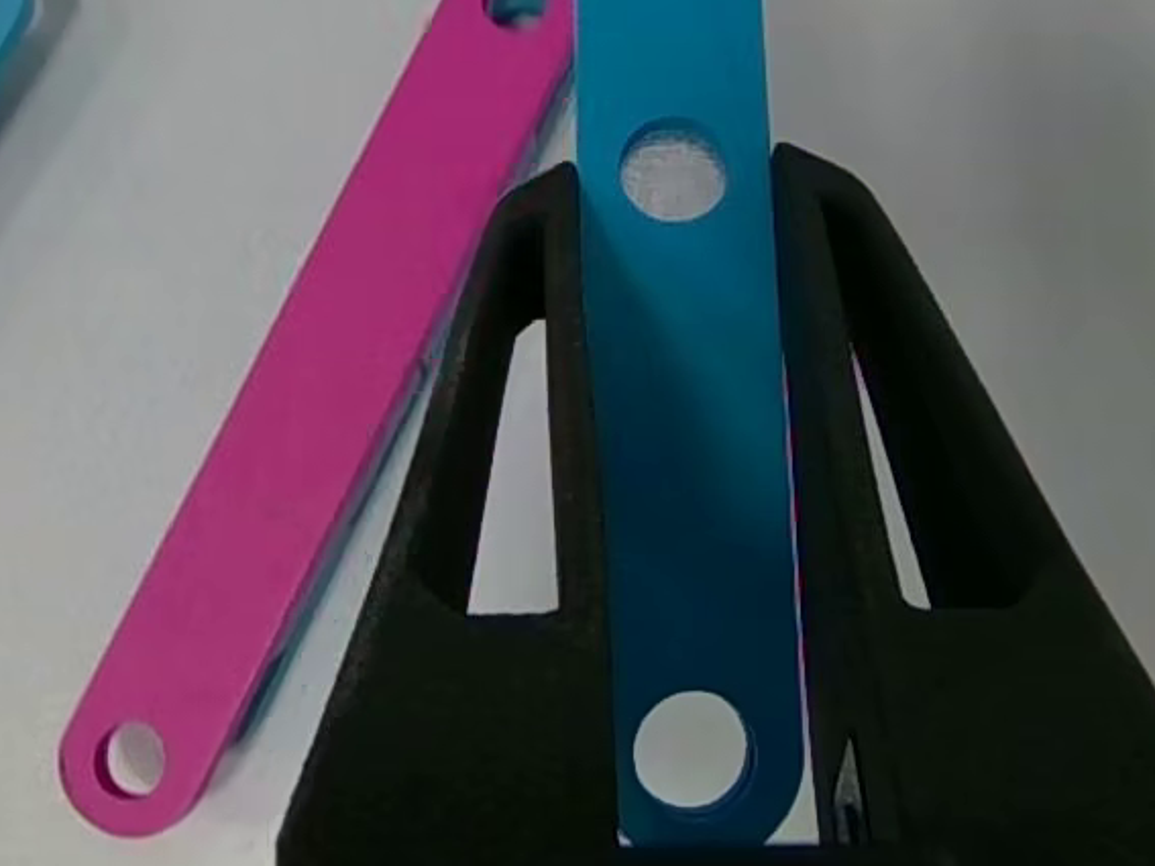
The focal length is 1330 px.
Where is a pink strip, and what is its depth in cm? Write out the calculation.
Position in the image: (304, 435)
Endpoints: (260, 353), (396, 423)
Size in the image = √((396 - 260)² + (423 - 353)²) = 153 px
Actual size ≈ 2.1 cm
Depth = focal length · actual size / size in the image = 1330 · 2.1 / 153 = 18.3 cm
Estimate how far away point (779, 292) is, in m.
0.122
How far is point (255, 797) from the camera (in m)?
0.179
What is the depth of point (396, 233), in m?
0.181
